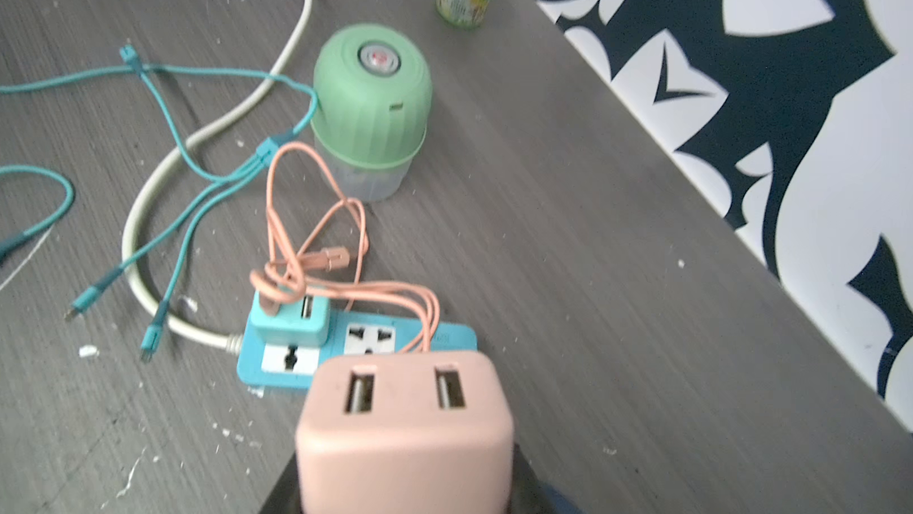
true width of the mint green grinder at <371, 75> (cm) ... 7.5
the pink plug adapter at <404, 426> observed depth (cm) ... 6.5
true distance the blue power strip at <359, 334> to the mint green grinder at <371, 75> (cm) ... 15.7
